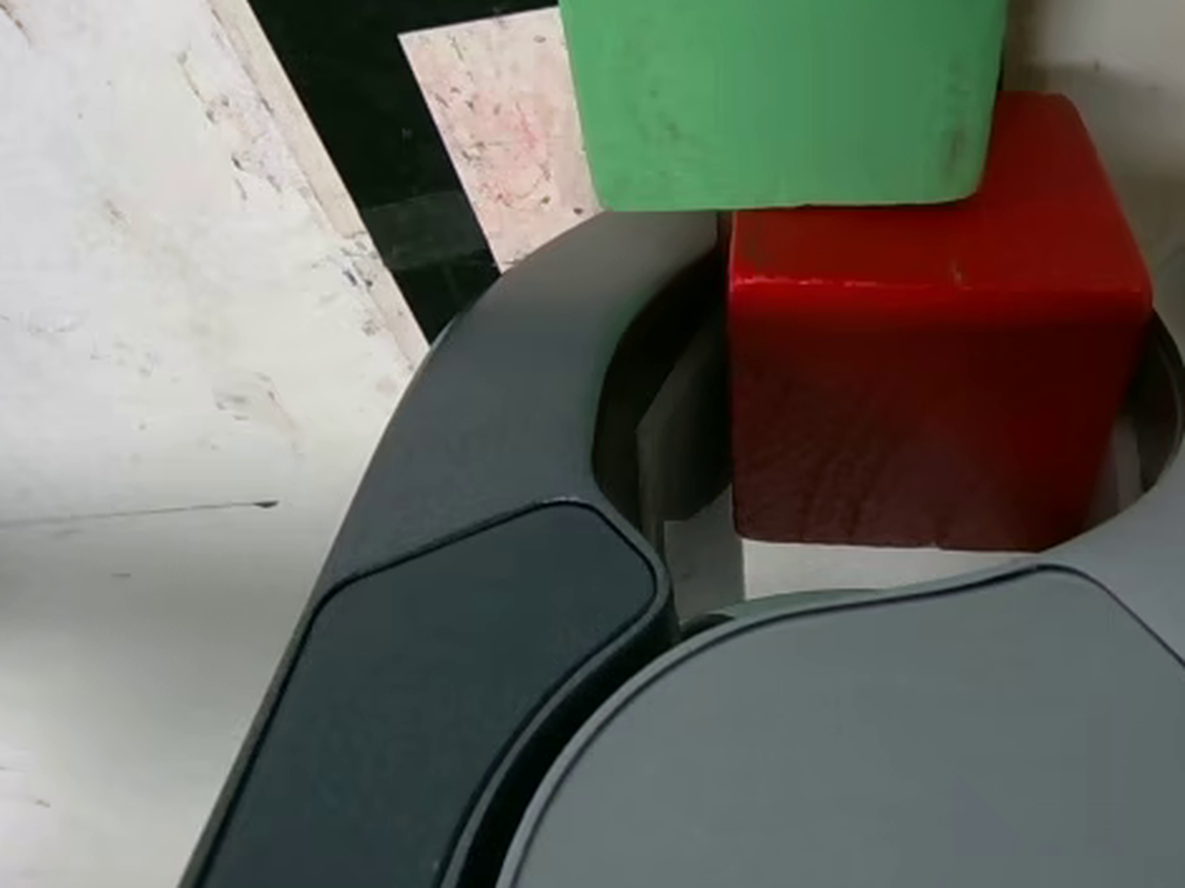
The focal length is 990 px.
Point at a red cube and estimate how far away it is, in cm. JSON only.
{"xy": [934, 355], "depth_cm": 9.2}
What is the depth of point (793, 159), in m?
0.093
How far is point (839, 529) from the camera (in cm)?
10.9
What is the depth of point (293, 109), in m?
0.142
